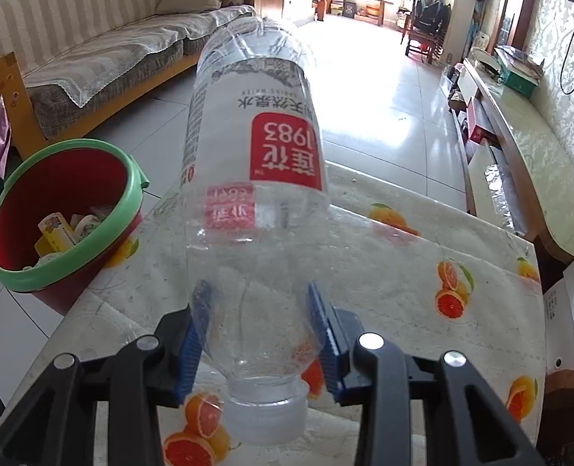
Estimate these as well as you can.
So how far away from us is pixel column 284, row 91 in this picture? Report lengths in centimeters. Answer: 9.6 centimeters
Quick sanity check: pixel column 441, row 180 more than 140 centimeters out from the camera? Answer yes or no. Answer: no
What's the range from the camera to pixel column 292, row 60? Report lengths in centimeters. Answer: 10.3 centimeters
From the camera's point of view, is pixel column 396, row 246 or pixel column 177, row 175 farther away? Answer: pixel column 177, row 175
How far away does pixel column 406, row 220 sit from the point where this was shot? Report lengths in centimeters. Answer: 34.5 centimeters
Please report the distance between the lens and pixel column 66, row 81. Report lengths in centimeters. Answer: 69.8 centimeters
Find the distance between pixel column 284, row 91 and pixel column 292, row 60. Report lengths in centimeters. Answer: 2.0 centimeters
